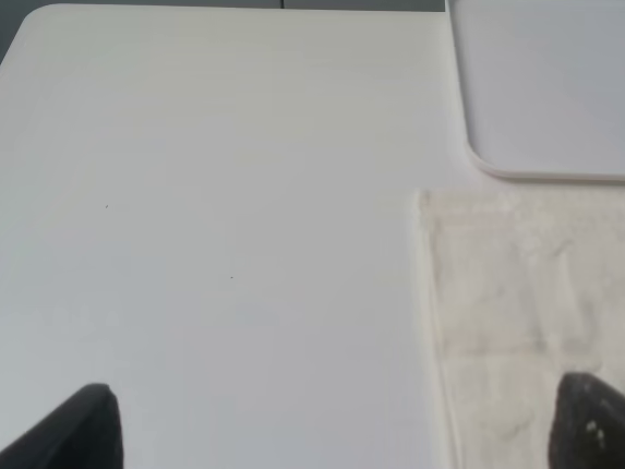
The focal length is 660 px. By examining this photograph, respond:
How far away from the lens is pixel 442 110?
0.583 meters

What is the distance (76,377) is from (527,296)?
295mm

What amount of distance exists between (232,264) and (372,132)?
0.588 ft

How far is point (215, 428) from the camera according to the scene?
1.271 ft

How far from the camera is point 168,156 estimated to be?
21.02 inches

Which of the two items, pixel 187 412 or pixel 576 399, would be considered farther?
pixel 187 412

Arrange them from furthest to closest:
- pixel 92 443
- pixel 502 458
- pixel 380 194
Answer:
pixel 380 194 > pixel 502 458 > pixel 92 443

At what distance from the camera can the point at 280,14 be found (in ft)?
2.197

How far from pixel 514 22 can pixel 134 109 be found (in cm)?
38.1

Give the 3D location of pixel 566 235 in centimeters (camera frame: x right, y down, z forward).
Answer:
(18.4, 0.0, 48.1)

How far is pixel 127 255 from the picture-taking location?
46.8 centimetres

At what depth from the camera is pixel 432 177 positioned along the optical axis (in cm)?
52.8

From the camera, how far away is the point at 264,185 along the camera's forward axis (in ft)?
1.696

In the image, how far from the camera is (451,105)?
0.588 meters

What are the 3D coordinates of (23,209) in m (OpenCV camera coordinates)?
(-0.213, -0.018, 0.492)

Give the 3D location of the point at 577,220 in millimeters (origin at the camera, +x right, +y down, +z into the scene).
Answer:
(195, -10, 491)

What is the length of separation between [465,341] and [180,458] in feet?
0.616

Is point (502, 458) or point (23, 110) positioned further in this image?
point (23, 110)

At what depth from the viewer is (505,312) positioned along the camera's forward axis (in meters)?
0.437

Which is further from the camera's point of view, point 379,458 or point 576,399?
point 379,458

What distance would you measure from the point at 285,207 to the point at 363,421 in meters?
0.179

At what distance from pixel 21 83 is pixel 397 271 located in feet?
1.221

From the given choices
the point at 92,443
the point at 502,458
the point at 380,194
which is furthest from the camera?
the point at 380,194
